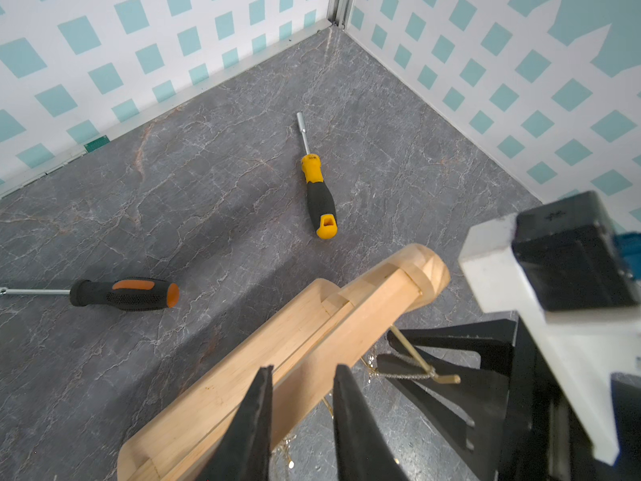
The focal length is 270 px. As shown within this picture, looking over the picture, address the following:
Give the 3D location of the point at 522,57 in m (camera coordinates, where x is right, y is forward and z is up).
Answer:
(0.277, 0.386, 0.238)

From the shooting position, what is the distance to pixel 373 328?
0.410 feet

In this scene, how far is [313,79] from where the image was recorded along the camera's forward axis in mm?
435

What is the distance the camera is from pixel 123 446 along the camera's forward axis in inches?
8.96

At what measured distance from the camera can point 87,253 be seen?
0.279 m

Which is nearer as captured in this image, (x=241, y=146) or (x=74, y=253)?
(x=74, y=253)

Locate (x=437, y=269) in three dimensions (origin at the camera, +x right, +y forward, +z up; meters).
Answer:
(0.053, 0.127, -0.012)

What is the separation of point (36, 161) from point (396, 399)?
1.672 feet

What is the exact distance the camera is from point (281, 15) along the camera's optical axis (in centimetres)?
44.9

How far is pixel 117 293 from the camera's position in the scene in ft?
0.807

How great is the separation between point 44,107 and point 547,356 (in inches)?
19.28

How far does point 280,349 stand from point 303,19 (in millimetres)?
536

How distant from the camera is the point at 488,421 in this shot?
0.144 m

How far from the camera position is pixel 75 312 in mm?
258

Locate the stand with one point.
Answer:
(371, 292)

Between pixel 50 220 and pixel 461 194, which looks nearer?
pixel 50 220

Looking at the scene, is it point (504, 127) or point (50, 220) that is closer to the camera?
point (50, 220)

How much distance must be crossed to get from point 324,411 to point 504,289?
0.223 meters
